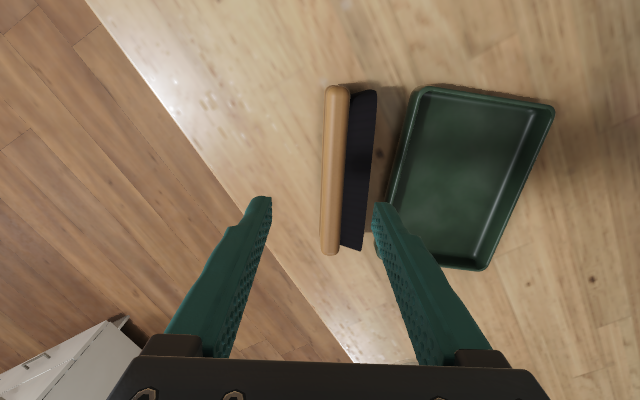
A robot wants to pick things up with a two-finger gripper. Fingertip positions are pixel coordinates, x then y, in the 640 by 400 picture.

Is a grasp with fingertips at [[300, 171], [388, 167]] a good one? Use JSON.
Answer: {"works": true}

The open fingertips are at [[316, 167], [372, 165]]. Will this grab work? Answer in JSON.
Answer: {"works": true}

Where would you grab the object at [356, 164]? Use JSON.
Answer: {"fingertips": [[311, 169], [376, 171]]}

